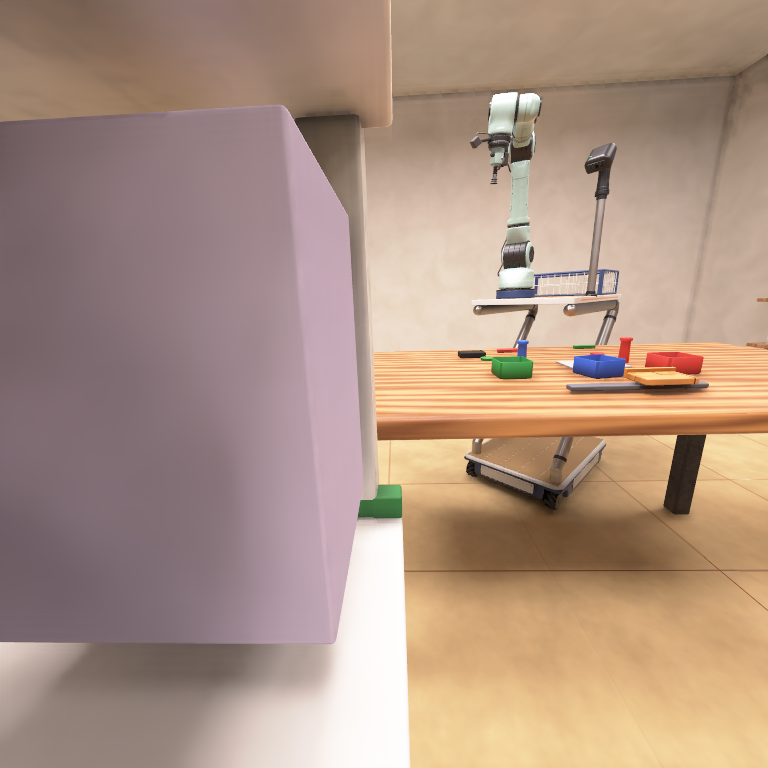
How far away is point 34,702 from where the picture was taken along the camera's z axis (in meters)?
0.23

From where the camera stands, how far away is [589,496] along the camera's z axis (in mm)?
1651

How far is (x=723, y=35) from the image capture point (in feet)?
9.87

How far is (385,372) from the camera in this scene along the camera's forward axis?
104.1 cm

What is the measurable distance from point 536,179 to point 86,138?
4.81 meters

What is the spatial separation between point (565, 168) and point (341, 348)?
4891mm

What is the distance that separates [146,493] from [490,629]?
118.2 cm

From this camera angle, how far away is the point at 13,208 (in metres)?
0.13

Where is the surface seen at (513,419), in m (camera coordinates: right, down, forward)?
(0.247, 0.068, 0.632)

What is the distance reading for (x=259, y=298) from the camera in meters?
0.14

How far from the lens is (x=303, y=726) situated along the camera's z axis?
208 mm

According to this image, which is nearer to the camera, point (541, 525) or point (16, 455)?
point (16, 455)

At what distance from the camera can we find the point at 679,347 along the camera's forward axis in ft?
4.25

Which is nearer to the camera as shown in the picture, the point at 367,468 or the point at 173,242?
the point at 173,242

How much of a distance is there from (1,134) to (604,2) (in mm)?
4281

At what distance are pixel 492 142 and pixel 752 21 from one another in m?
4.12

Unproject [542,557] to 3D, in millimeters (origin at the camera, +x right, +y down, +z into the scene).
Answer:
(613, 671, 1280)

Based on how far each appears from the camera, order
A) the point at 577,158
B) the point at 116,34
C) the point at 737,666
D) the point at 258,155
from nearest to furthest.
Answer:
the point at 258,155 → the point at 116,34 → the point at 737,666 → the point at 577,158

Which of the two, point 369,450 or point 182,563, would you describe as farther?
point 369,450

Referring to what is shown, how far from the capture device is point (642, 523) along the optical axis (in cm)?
144.6

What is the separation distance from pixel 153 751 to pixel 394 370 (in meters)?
0.92

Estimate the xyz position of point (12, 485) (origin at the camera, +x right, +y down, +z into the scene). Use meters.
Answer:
(-0.187, 0.051, 0.166)

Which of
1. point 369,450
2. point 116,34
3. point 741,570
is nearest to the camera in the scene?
point 116,34
